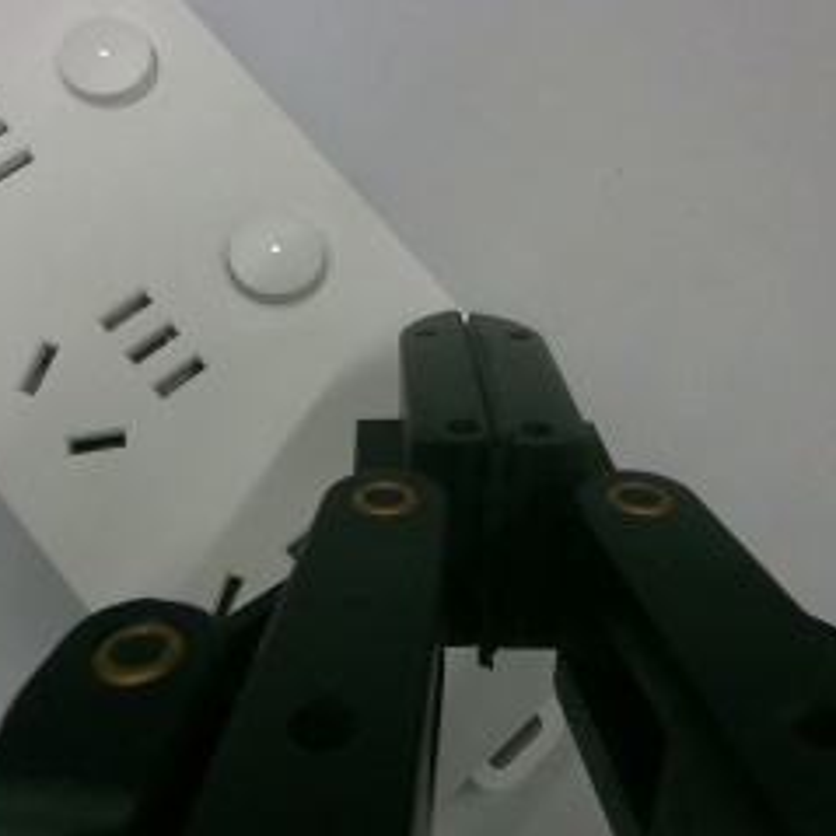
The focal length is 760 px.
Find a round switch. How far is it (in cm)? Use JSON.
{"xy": [274, 257], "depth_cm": 11.3}
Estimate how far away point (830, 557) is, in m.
0.144
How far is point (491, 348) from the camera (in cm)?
10.0
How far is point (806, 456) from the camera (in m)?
0.149
